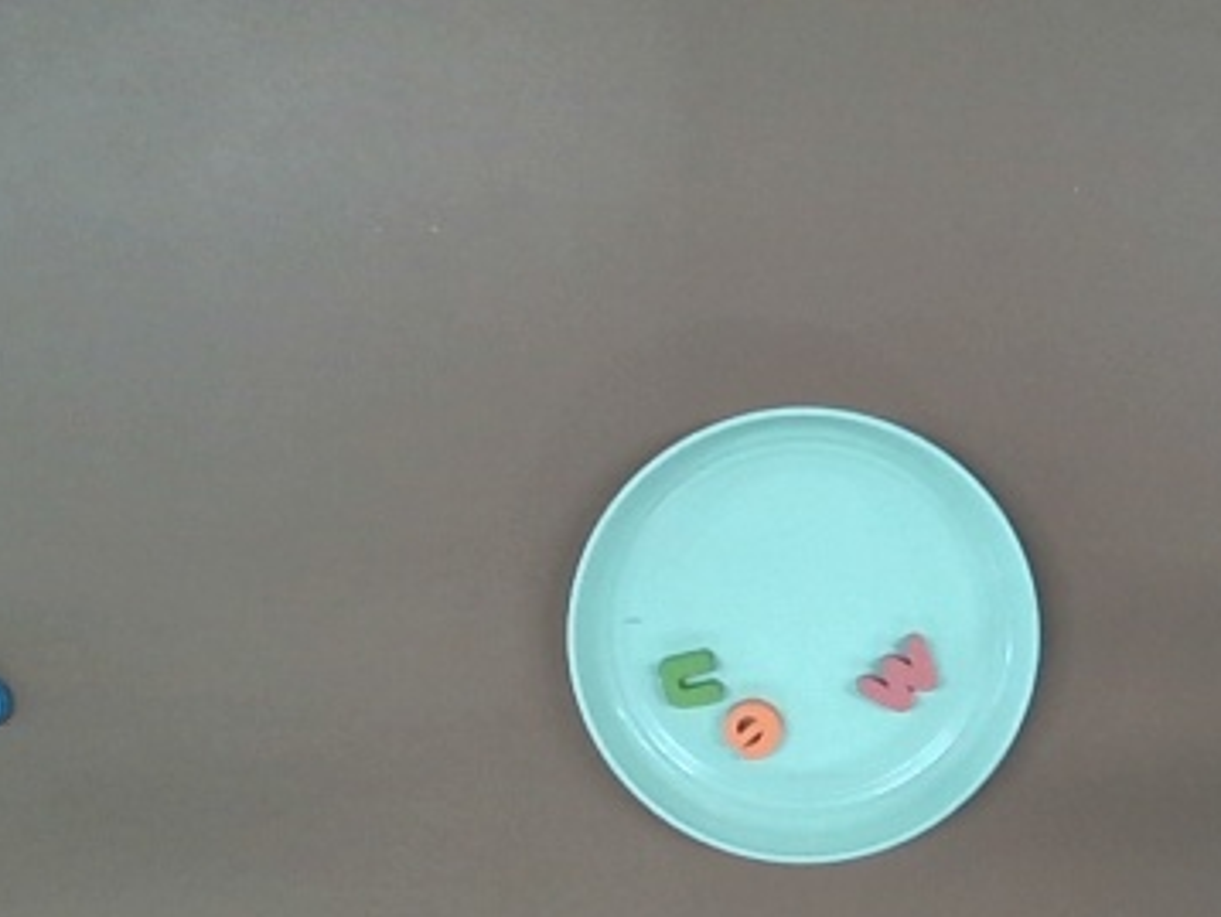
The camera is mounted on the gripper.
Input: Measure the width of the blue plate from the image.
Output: About 199 mm
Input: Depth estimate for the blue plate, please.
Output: About 567 mm
